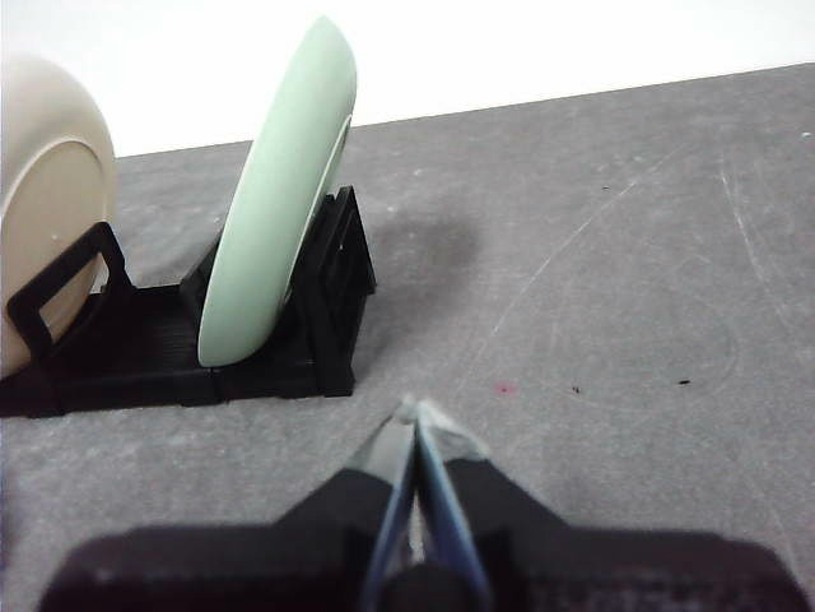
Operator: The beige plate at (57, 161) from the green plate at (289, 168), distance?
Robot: roughly 6.9 inches
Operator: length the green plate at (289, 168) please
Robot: roughly 6.8 inches
